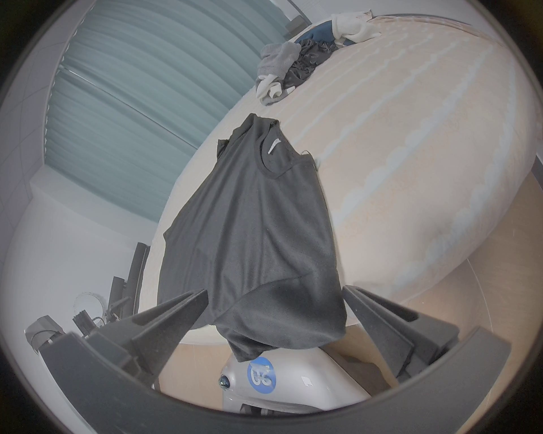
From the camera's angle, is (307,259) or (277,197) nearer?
(307,259)

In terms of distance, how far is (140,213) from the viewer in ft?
6.533

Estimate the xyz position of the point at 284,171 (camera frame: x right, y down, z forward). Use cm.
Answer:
(1.8, -6.0, 18.9)

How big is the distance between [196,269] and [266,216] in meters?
0.189

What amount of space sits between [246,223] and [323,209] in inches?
4.24

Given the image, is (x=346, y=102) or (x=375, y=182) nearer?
(x=375, y=182)

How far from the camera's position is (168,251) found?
17.82 inches

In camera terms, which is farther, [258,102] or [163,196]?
[163,196]

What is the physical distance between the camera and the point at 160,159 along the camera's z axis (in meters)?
1.489

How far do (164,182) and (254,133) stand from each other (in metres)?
2.053

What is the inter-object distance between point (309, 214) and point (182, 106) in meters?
1.781

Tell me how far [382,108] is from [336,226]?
160 mm

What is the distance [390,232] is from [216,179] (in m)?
0.377

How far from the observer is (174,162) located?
157.9 centimetres

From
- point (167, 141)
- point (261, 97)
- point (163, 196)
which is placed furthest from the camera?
point (163, 196)

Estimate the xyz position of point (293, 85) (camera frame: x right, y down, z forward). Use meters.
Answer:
(0.060, -0.355, 0.310)

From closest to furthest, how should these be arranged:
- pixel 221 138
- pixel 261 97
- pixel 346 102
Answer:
pixel 346 102, pixel 261 97, pixel 221 138

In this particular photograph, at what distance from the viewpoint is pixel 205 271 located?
23.1 cm

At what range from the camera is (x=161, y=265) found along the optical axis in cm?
46.2

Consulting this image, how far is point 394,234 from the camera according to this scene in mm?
87

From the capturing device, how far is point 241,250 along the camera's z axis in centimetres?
18.3

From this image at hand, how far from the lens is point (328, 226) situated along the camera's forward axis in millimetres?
124

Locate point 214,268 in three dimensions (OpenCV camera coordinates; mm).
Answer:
(-87, 80, 212)
